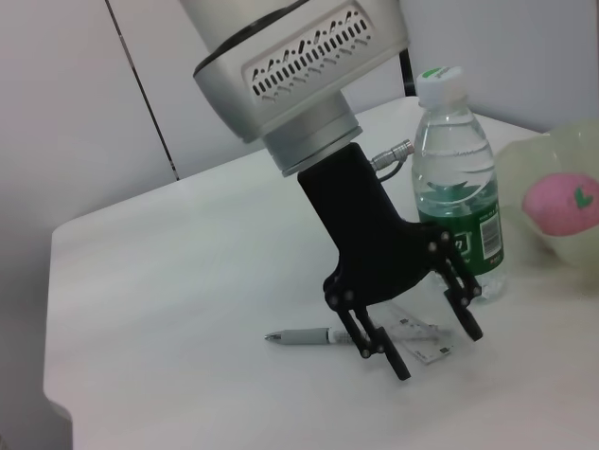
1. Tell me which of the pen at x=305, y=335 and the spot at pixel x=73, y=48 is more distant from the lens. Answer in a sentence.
Of the pen at x=305, y=335 and the spot at pixel x=73, y=48, the more remote from the camera is the spot at pixel x=73, y=48.
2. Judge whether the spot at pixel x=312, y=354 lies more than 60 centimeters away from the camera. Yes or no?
no
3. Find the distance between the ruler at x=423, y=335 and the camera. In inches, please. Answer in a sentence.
In this image, the depth of the ruler at x=423, y=335 is roughly 16.7 inches.
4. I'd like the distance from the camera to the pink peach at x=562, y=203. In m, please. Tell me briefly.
The depth of the pink peach at x=562, y=203 is 0.450 meters.
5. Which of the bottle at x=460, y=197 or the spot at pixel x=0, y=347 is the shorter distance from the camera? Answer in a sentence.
In this photo, of the bottle at x=460, y=197 and the spot at pixel x=0, y=347, the one closer to the camera is the bottle at x=460, y=197.
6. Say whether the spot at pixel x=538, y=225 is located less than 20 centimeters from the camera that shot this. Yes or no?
no
